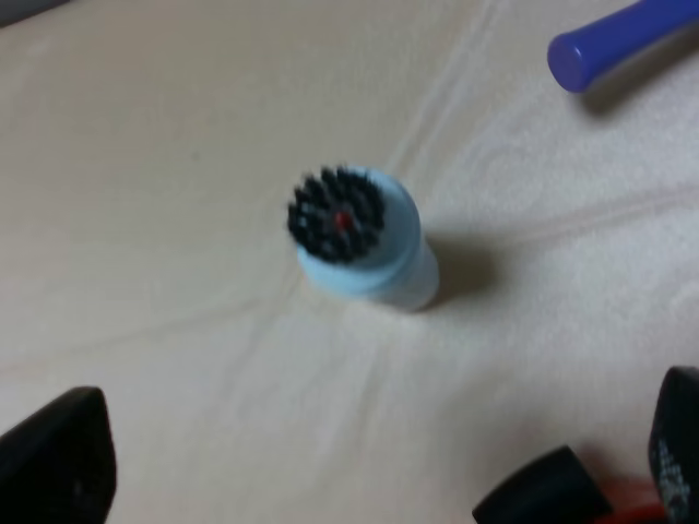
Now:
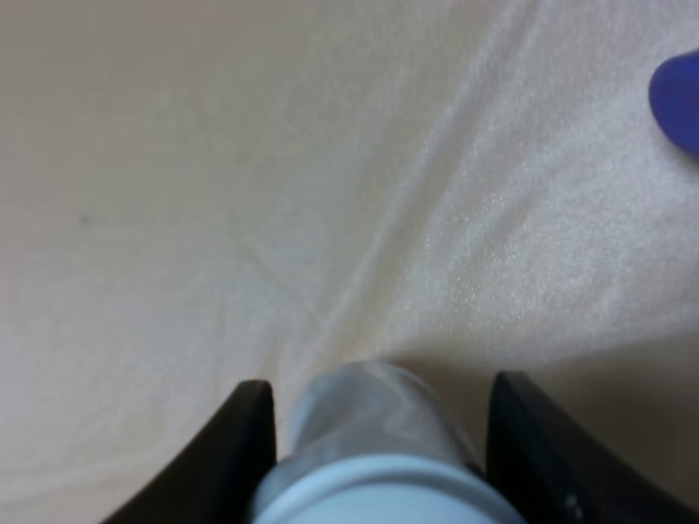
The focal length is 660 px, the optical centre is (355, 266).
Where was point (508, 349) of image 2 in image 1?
[474, 235]
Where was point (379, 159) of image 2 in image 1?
[391, 114]
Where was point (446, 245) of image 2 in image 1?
[434, 168]
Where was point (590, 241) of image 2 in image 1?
[527, 165]
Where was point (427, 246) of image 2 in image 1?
[422, 169]
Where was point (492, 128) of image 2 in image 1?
[464, 94]
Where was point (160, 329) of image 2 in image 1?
[246, 225]
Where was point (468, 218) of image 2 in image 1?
[448, 151]
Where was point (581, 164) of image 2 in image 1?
[521, 116]
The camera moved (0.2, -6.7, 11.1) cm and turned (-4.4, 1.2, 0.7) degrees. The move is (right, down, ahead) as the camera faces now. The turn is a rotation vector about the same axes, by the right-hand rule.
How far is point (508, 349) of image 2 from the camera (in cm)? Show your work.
In image 1: (474, 235)
Lens distortion: small
Corrected for the turn = (474, 235) rotated by (4.4, -1.2, -0.7) degrees = (460, 183)
Parallax in y = 183 - 349 = -166 px
Pixels from centre = 183 - 266 = -83 px
Depth = (focal length × move down - pixels from centre × move ahead) / parallax = (660 × (-6.7) - (-83) × 11.1) / (-166) = (-4422 - (-921.3)) / (-166) = -3500.7 / (-166) = 21.1 cm
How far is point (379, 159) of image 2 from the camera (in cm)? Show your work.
In image 1: (391, 114)
Lens distortion: small
Corrected for the turn = (391, 114) rotated by (4.4, -1.2, -0.7) degrees = (376, 59)
Parallax in y = 59 - 159 = -100 px
Pixels from centre = 59 - 266 = -207 px
Depth = (focal length × move down - pixels from centre × move ahead) / parallax = (660 × (-6.7) - (-207) × 11.1) / (-100) = (-4422 - (-2297.7)) / (-100) = -2124.3 / (-100) = 21.2 cm
